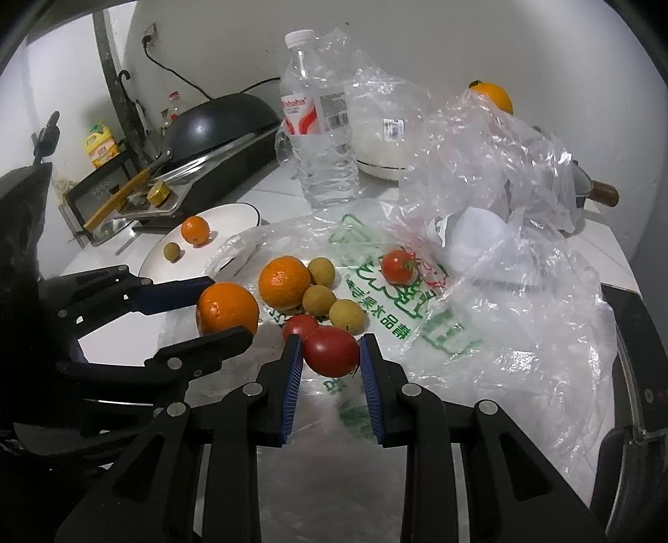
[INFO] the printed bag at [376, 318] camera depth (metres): 0.194
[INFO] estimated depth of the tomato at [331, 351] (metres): 0.112
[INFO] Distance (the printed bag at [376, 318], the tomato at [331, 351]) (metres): 0.090
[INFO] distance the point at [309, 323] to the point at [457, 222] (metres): 0.132
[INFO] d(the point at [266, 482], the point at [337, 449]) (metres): 0.051
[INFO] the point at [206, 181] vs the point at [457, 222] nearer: point at [457, 222]
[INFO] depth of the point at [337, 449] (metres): 0.128
